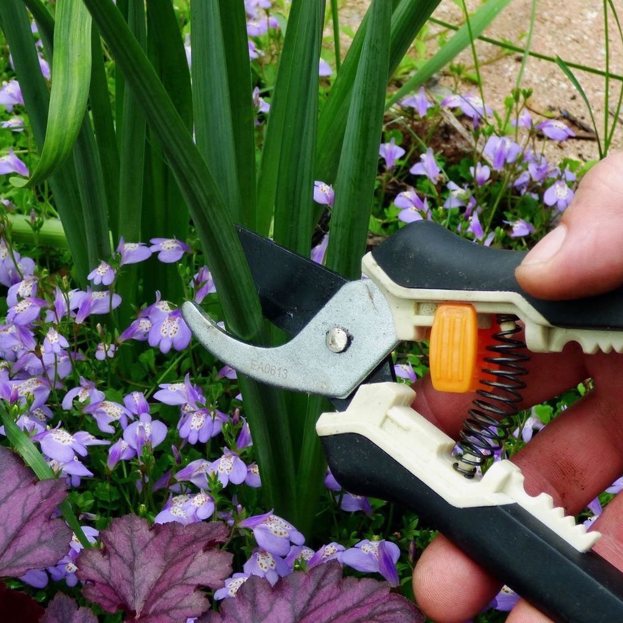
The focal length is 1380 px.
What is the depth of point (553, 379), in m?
0.411
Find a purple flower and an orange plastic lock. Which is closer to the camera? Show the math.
Purple flower: at (273, 533), depth ≈ 38.1 cm
Orange plastic lock: at (454, 348), depth ≈ 34.1 cm
Comparison: 34.1 < 38.1
Answer: orange plastic lock
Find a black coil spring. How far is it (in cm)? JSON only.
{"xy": [494, 400], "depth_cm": 37.4}
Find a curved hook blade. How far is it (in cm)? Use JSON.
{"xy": [312, 344], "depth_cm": 36.5}
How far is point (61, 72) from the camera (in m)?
0.342
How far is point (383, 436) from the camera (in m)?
0.356
